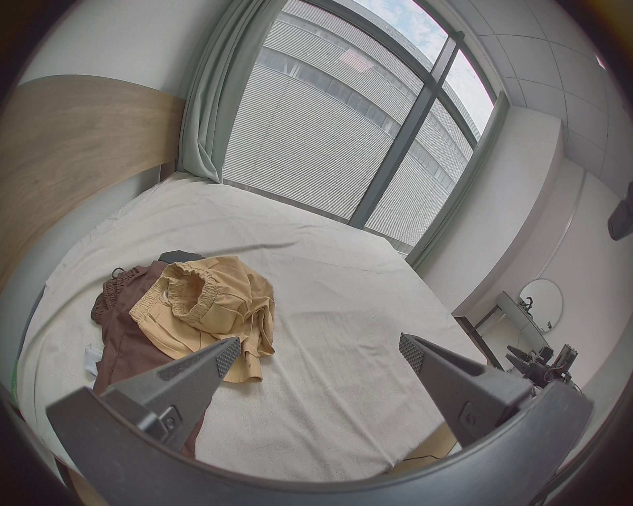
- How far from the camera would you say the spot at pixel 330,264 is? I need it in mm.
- approx. 820 mm
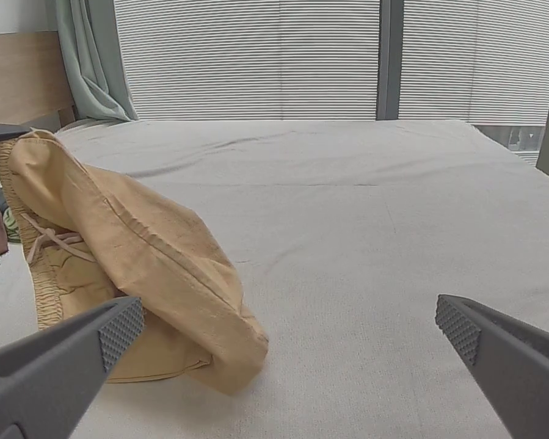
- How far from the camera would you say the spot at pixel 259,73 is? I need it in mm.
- approx. 1404 mm
